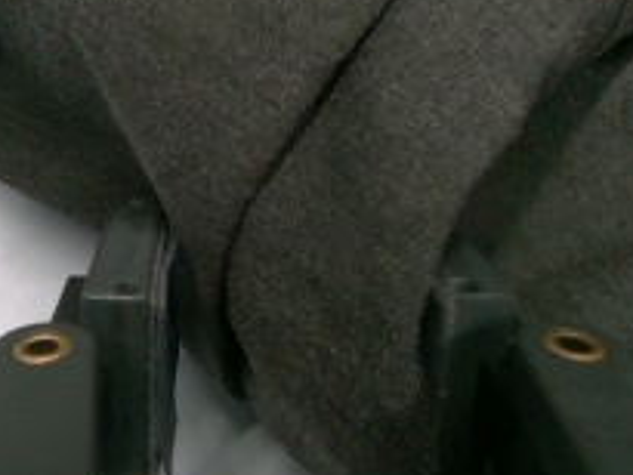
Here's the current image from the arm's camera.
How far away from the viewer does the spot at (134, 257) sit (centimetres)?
approximately 8cm
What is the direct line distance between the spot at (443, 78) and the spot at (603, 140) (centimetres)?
approximately 6cm
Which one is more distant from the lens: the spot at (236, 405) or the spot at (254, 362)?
the spot at (236, 405)
